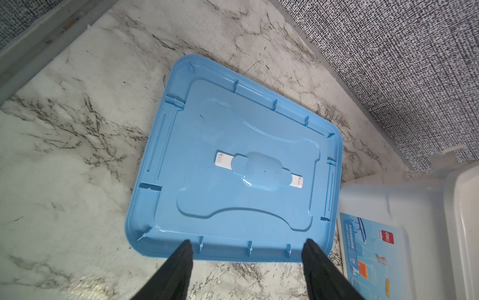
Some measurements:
How far does the arm still need to advance before the fingertips are even with the blue lid seen at (233, 155)? Measure in inches. Number only. 6.5
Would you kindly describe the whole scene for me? A blue rectangular lid lies on a pale, marble-patterned surface with darker veins. To the right is a whitish container with something blue in or behind it, and a speckled grey area fills the top right corner. Two dark gripper fingertips reach in from the bottom edge.
Determine whether the gripper is lined up with the blue lid seen at (233, 155) to a tolerance of 0.8 inches. nope
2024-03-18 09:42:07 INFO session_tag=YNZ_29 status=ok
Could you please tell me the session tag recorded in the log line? The session tag is YNZ_29.
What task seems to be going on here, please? Possibly handling a container's lid
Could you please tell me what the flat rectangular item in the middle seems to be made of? Blue plastic, it seems
